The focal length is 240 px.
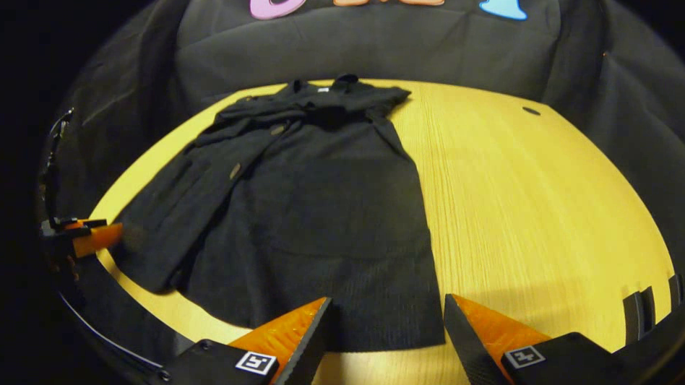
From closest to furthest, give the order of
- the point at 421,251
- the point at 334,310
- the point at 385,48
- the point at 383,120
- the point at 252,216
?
the point at 334,310 → the point at 421,251 → the point at 252,216 → the point at 383,120 → the point at 385,48

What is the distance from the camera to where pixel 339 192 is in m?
0.235

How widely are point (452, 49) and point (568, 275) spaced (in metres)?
0.771

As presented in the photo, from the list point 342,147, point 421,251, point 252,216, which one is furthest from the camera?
point 342,147

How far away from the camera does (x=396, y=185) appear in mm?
236

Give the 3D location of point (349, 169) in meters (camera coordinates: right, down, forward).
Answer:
(0.007, -0.030, 0.265)

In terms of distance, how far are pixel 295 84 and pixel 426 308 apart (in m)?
0.633

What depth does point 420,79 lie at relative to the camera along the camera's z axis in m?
0.686

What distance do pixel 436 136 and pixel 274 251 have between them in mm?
286

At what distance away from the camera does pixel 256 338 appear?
87 millimetres

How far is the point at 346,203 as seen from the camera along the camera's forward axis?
0.223 meters

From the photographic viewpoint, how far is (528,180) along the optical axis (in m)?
0.233

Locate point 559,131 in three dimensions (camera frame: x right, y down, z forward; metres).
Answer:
(0.507, -0.197, 0.382)

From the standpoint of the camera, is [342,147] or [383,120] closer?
[342,147]

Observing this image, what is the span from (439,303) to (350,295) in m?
0.062

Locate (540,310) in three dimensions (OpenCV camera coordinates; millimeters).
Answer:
(144, 96, 108)

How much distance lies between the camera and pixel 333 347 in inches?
4.75

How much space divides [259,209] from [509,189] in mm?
268

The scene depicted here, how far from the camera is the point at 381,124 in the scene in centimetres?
34.1

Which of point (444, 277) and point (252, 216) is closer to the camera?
point (444, 277)

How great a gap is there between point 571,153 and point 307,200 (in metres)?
0.492

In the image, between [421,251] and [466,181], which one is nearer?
[421,251]

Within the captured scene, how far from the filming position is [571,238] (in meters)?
0.154
